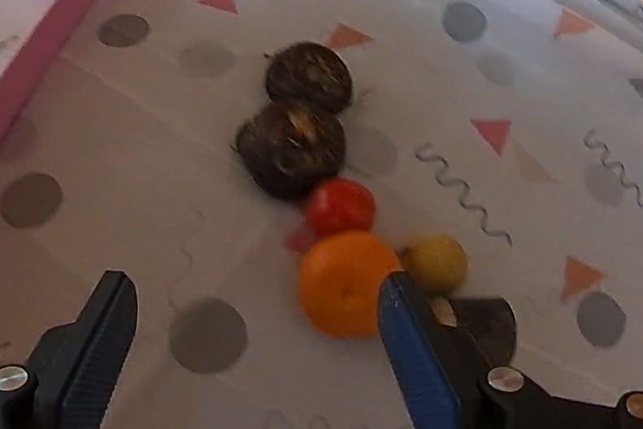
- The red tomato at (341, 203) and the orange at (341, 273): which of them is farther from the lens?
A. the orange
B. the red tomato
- B. the red tomato
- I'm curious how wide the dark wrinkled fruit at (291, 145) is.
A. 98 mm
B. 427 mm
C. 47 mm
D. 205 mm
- C. 47 mm
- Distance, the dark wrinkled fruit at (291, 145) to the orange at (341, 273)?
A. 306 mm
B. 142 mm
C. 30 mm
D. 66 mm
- D. 66 mm
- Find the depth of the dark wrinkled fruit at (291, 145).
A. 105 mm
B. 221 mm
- B. 221 mm
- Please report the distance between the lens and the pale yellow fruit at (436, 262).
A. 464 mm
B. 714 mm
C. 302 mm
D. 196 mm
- D. 196 mm
